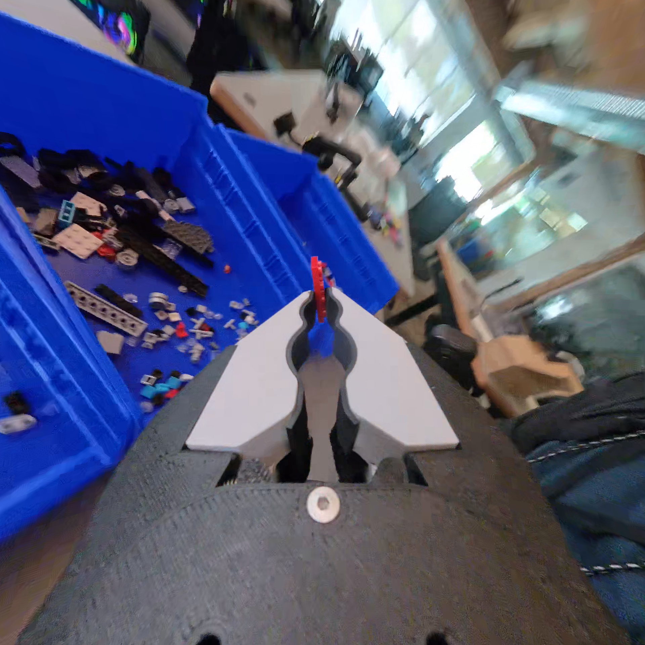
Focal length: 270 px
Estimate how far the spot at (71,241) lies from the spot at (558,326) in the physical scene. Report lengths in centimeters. 652.1 cm
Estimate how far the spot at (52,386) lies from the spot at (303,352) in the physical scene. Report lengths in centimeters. 15.6 cm
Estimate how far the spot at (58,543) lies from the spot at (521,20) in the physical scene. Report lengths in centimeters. 775.9 cm
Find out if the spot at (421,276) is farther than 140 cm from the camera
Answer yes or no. Yes
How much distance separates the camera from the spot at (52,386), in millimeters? 155 mm
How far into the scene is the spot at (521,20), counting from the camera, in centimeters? 461.1 cm
